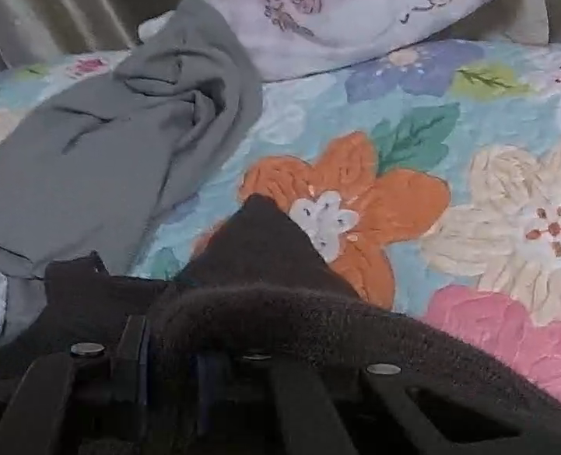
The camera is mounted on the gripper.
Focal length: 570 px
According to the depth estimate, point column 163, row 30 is 0.561 metres from the camera.
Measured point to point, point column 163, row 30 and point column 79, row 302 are 0.310 metres apart.
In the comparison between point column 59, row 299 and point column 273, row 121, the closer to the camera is point column 59, row 299.
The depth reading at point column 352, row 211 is 0.423 metres.
